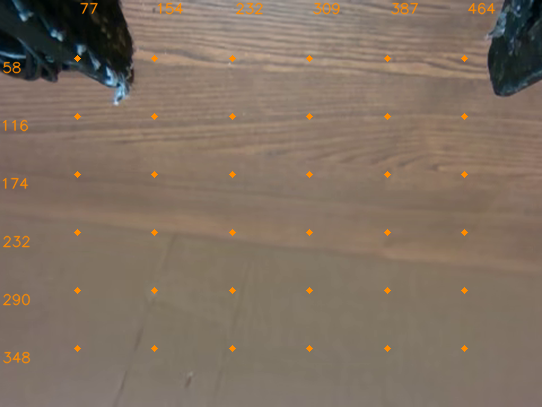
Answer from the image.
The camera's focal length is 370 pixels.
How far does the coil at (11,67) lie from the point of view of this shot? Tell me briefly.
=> It's 32.7 cm away.
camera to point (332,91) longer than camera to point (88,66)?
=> yes
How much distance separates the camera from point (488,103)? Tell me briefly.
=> Approximately 28.8 cm.
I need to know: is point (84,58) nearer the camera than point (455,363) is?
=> yes
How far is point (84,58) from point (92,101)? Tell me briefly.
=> Just about 35.5 cm.
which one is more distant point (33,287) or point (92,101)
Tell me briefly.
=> My answer is point (33,287).
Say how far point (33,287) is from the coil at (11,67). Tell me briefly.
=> roughly 47.3 cm
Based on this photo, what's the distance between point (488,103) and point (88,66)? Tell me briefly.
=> Around 30.6 cm.
